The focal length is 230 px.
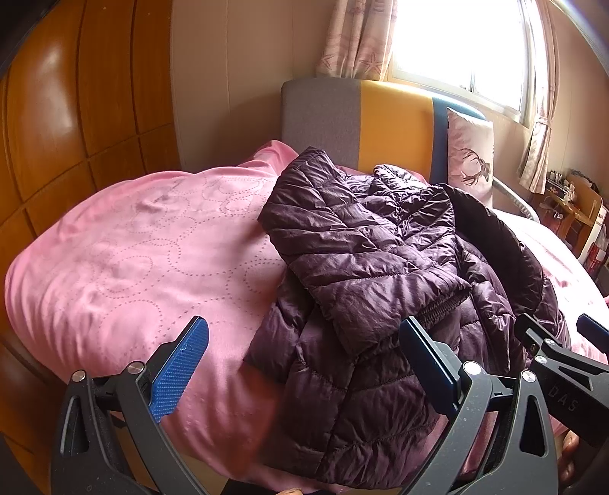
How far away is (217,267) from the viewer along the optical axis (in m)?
0.294

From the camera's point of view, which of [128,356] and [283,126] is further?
[283,126]

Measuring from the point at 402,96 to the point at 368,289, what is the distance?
1.140 meters

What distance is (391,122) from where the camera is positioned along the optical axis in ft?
3.087

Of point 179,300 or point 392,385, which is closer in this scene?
point 392,385

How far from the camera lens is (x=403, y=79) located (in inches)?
40.81

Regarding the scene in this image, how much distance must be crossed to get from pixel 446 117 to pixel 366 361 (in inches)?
48.79

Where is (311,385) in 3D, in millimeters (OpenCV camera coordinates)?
(4, 95, 153)

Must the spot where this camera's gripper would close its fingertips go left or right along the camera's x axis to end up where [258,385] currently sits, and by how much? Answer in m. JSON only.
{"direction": "left", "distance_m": 0.039}

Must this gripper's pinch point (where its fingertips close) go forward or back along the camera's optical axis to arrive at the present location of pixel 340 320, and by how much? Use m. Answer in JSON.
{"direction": "forward", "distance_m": 0.033}

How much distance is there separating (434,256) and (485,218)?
0.505 feet

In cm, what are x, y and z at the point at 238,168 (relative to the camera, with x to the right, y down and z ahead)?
(-18.9, -24.2, 62.0)

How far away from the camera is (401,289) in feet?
0.540

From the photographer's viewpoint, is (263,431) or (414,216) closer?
(263,431)

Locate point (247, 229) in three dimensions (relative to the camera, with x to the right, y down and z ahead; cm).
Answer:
(-9.1, -3.9, 36.8)

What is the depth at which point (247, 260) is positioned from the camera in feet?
1.004

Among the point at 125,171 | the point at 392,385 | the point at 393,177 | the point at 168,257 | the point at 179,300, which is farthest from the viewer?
the point at 125,171

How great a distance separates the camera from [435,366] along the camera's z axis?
7.2 cm

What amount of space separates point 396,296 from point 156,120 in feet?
5.151

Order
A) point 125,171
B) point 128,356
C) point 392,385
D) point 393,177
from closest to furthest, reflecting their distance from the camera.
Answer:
1. point 392,385
2. point 128,356
3. point 393,177
4. point 125,171

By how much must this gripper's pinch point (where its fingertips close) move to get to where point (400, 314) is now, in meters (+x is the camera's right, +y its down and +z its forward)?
(0.065, 0.006, 0.018)

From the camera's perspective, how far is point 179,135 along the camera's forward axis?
1289 millimetres

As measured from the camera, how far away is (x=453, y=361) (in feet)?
0.230

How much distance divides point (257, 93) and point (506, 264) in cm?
140.3

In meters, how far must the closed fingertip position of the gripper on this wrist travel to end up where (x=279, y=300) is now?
0.100

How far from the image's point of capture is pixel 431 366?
0.075m

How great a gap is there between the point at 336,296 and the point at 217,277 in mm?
165
